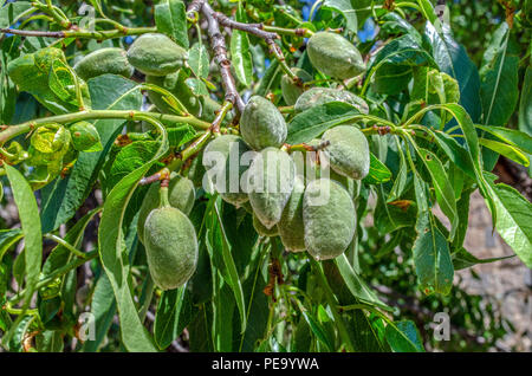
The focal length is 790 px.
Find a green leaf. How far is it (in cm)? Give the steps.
Pixel: (119, 254)
Opposite edges: (124, 344), (160, 124)
Span in pixels = √((160 - 124)² + (344 - 124)²) = 223 px
True span ≈ 10.1 cm
Distance from the camera = focal length · true span / span in pixels = 790 · 10.1 / 223 = 35.8 cm
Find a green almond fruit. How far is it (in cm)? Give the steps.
Pixel: (170, 247)
Opposite edges: (166, 207), (174, 287)
Span in pixels = √((174 - 166)² + (287 - 207)²) = 80 px
True span ≈ 3.7 cm
Distance from the camera = focal length · true span / span in pixels = 790 · 3.7 / 80 = 36.5 cm
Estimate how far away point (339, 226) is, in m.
0.361
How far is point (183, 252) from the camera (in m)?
0.358
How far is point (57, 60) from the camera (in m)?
0.381
